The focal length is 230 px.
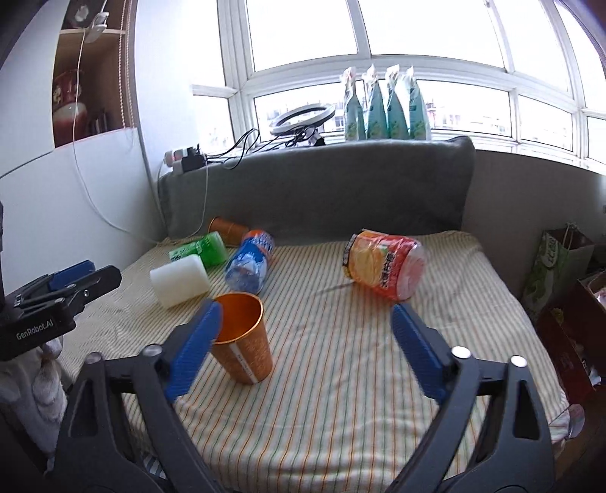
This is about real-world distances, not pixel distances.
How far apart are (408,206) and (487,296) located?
26.1 cm

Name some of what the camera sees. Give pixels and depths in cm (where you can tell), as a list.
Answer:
- striped bed (341, 379): 20.3 cm
- orange cup (242, 335)

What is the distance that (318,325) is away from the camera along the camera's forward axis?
28.2 cm

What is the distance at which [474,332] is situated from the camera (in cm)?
20.5

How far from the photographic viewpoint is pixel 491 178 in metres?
0.375

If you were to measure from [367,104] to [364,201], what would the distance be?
1.026 feet

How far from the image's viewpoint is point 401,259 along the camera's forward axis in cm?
25.8

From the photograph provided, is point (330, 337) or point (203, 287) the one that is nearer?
point (330, 337)

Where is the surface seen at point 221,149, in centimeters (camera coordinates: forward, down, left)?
(111.2, -47.7, 43.4)

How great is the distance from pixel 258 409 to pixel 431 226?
472 mm

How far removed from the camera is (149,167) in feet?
1.962

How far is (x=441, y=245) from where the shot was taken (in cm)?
37.7

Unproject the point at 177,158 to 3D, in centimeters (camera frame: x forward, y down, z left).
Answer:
(56.5, -23.0, 36.0)

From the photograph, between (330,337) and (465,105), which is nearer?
(330,337)

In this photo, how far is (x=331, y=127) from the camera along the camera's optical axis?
3.581 ft

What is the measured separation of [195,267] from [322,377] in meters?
0.259

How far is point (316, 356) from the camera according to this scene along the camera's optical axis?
23.5 cm

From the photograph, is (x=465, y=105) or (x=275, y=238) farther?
(x=465, y=105)
